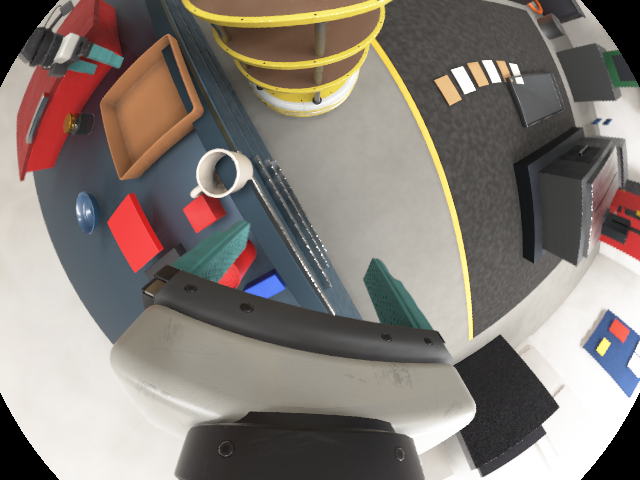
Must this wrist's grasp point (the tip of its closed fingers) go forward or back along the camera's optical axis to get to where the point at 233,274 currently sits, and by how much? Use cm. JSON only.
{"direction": "forward", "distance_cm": 11.3}

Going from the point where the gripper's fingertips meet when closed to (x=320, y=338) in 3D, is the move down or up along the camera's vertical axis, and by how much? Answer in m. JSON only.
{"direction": "down", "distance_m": 0.019}

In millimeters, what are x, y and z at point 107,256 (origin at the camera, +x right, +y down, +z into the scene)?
(-594, 46, 384)

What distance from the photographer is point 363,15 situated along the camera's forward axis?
1.289ft

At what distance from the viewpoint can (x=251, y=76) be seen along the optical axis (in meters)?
0.644

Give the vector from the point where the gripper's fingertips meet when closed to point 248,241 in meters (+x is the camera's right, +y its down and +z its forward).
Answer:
(-0.121, -0.008, 0.191)

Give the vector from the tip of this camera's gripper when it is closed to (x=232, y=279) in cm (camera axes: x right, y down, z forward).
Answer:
(-12.3, 4.8, 11.6)

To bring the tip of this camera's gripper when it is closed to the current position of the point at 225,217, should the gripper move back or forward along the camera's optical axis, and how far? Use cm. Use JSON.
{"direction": "forward", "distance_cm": 18.2}

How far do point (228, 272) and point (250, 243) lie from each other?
0.296 ft

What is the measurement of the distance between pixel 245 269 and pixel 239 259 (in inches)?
0.91

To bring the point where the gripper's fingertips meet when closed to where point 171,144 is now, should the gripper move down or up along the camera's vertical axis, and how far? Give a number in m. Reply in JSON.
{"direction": "up", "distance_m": 0.190}

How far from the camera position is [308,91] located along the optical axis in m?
0.680

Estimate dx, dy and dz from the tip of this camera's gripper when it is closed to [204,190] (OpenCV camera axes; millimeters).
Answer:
(-157, -83, 87)

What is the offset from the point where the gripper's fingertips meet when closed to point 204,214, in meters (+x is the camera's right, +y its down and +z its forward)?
(-0.181, -0.053, 0.131)

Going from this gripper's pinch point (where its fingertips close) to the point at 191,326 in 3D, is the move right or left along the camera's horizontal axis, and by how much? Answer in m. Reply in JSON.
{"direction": "left", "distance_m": 0.025}

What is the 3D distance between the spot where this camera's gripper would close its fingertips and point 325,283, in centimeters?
63.0

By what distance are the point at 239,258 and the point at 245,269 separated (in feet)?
0.077

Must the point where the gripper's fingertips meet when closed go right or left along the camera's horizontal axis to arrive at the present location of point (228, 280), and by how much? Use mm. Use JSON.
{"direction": "left", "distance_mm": 130}

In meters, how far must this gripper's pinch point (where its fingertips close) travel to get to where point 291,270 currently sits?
0.195

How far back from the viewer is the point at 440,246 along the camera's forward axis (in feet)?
4.520
